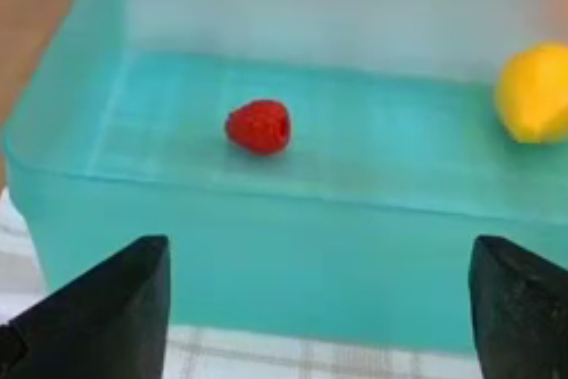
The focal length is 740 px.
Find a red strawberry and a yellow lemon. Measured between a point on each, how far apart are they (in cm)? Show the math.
Red strawberry: pixel (257, 123), depth ~ 30.7 cm
Yellow lemon: pixel (546, 96), depth ~ 32.0 cm
Offset in the image plane ~ 12.6 cm
Depth offset = 32.0 - 30.7 = 1.3 cm
Straight-line distance = sqrt(offset in the image plane**2 + depth offset**2) = sqrt(12.6**2 + 1.3**2) = 12.7 cm
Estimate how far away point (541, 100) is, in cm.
31.9
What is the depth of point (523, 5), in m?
0.358
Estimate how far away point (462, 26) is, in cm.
36.6
